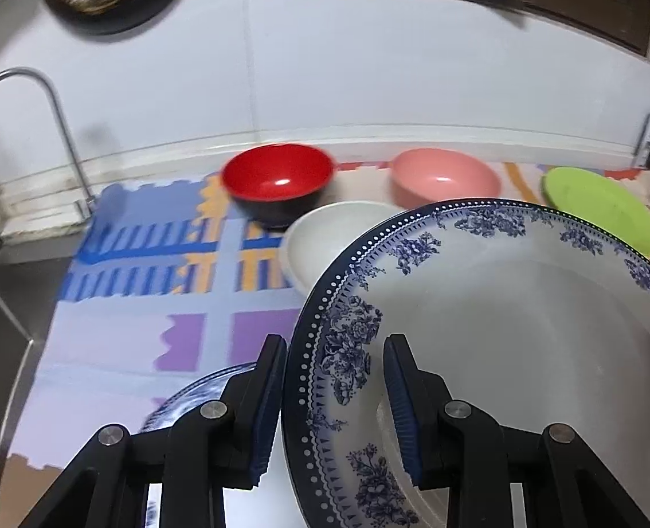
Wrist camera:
**Question:** Where in the image do you see the green plate, and how far from the camera (in meters)? Not visible? Then just say 'unknown'.
**Answer:** [603, 209], 0.404 metres

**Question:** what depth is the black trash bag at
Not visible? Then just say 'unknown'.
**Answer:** unknown

**Question:** is the camera less than 0.79 metres away from pixel [190, 41]
Write 1 for yes and 0 for no.
**Answer:** 1

**Question:** At which pixel can you see the pink bowl, and how far away, in meters? Not visible? Then just say 'unknown'.
**Answer:** [443, 180], 0.409 metres

**Question:** Any red bowl in view? Write 1 for yes and 0 for no.
**Answer:** 1

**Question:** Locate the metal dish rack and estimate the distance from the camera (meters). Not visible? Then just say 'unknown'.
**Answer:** unknown

